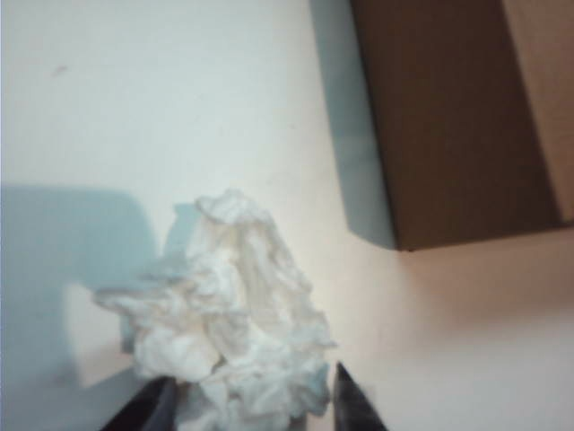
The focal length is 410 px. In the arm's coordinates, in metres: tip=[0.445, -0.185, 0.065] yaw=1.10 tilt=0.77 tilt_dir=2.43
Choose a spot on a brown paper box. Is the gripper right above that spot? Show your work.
Brown paper box: at (457, 118)
Where the gripper would land: (252, 377)
Gap right in the picture ≈ 0.043 m
Gap up in the picture ≈ 0.062 m
Picture right, in the arm's axes = (cos(yaw), sin(yaw)) = (cos(1.10), sin(1.10)) = (0.454, 0.891)
Picture up, in the arm's axes = (-sin(yaw), cos(yaw)) = (-0.891, 0.454)
Move = gap right · picture right + gap up · picture up = 0.043 · (0.454, 0.891) + 0.062 · (-0.891, 0.454) = (-0.036, 0.066) m
Goal = tip + move = (0.445, -0.185) + (-0.036, 0.066) = (0.409, -0.119) m
Length of the move = √((-0.036)² + 0.066²) = 0.075 m
Lined up (within 0.02 m)? 0.075 ≥ 0.02, so no
